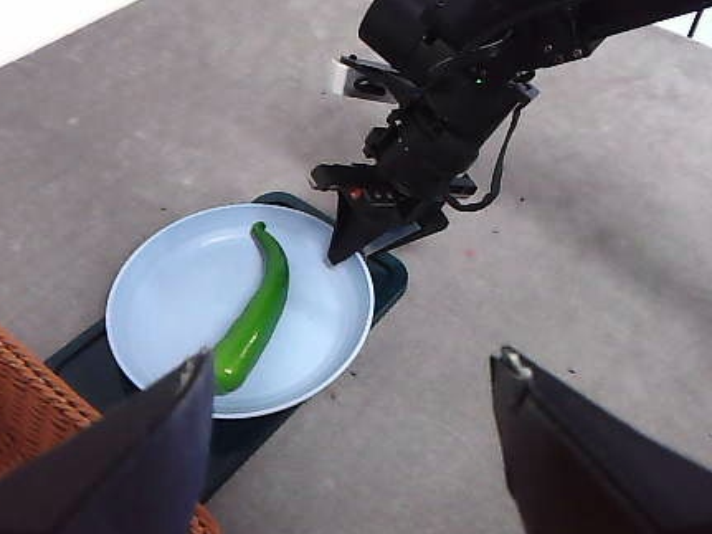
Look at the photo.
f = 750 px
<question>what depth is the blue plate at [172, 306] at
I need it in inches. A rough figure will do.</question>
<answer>Roughly 23 in from the viewpoint.</answer>
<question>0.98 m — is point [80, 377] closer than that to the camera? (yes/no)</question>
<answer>yes</answer>
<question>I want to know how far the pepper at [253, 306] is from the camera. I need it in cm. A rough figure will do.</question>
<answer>I'd estimate 57 cm.</answer>
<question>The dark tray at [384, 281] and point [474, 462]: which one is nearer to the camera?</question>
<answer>It looks like point [474, 462] is nearer.</answer>
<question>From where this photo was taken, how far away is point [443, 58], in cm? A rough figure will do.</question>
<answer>Looks like 48 cm.</answer>
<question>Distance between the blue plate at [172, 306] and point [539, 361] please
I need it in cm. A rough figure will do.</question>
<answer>approx 29 cm</answer>
